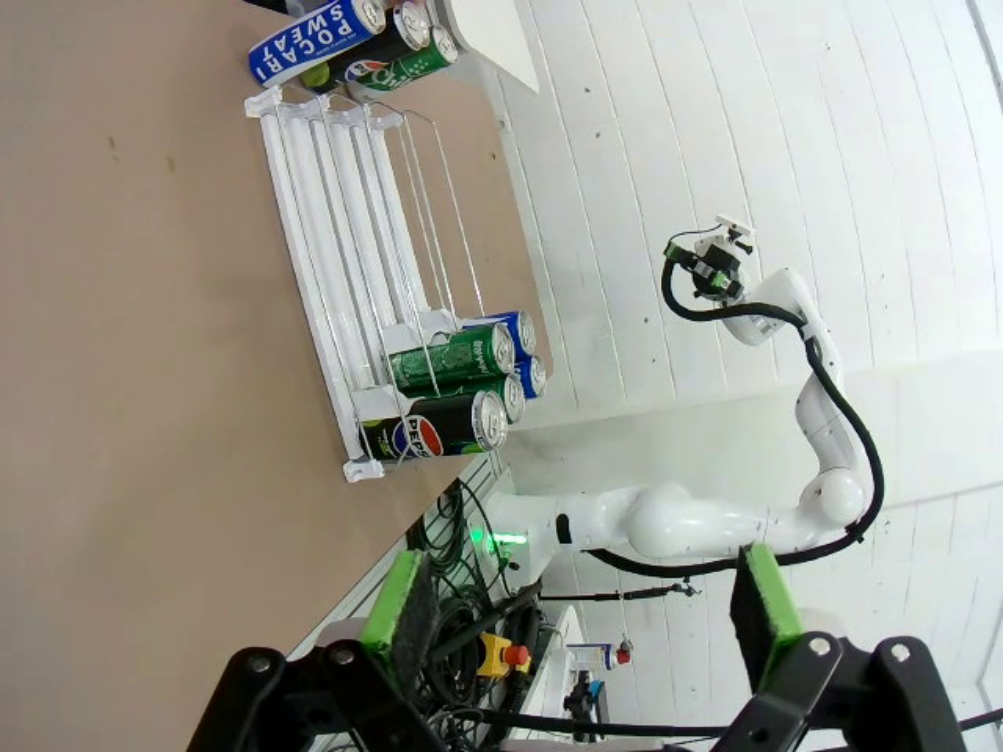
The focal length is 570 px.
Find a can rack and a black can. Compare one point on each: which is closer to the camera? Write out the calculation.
Can rack: at (353, 254), depth ≈ 57.0 cm
Black can: at (464, 423), depth ≈ 48.5 cm
Comparison: 48.5 < 57.0
Closer to the camera: black can
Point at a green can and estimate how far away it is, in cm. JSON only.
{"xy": [441, 54], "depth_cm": 54.9}
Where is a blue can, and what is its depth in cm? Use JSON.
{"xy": [342, 24], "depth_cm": 41.0}
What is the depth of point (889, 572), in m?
1.879
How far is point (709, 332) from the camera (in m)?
1.927
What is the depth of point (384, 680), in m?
0.088
